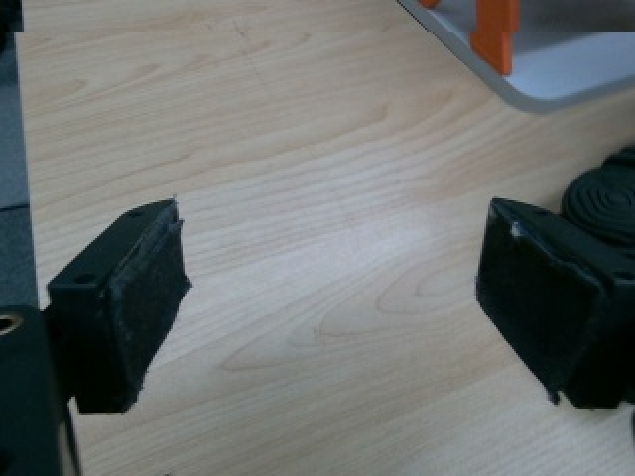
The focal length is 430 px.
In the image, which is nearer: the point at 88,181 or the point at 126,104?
the point at 88,181

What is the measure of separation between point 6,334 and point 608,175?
234 millimetres

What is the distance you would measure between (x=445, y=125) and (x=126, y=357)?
0.833ft

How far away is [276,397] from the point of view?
0.587ft

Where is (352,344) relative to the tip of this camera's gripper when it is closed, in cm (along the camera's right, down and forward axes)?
(1.4, 5.2, 8.6)

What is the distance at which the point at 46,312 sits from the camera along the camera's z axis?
0.236 feet

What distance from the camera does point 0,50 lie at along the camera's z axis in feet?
4.341

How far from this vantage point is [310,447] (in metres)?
0.169

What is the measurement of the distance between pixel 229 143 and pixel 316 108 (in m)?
0.064

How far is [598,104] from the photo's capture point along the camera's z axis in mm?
301

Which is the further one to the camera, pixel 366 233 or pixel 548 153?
pixel 548 153

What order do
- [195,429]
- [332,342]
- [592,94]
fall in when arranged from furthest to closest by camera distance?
[592,94]
[332,342]
[195,429]

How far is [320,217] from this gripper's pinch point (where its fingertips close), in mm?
125

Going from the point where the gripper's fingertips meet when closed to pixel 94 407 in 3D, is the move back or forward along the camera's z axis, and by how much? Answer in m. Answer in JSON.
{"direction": "back", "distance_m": 0.031}

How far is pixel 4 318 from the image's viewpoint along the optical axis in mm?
69

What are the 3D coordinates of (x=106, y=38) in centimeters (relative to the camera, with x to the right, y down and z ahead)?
(-15.9, -15.0, 31.7)

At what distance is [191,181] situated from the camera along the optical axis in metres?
0.242

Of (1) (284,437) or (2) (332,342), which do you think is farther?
(2) (332,342)

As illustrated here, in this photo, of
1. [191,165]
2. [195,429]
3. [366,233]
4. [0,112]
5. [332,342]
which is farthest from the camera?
[0,112]

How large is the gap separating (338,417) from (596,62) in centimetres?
30.9

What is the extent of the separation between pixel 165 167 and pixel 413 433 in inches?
7.43

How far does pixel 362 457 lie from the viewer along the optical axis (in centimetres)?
16.8

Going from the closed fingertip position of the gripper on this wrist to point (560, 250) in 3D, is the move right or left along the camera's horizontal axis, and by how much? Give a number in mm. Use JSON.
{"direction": "right", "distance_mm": 44}

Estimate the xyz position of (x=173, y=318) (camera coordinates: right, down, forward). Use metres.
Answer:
(-0.033, 0.019, 0.099)

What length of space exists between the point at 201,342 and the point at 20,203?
1.100 meters

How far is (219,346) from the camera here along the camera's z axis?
0.622ft

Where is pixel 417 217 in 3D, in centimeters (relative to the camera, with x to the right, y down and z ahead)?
(5.4, -1.1, 23.7)
